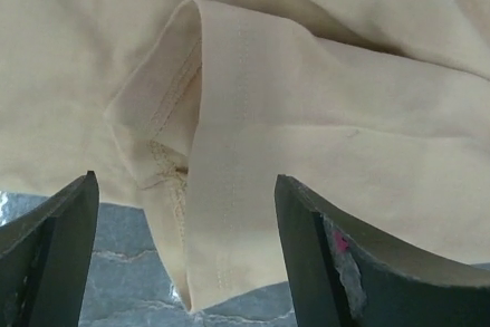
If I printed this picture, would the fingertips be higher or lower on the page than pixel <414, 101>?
lower
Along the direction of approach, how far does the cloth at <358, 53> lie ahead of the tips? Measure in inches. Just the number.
2.3
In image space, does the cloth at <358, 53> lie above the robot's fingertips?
yes
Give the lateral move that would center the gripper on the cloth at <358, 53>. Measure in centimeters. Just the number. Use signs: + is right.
7.2
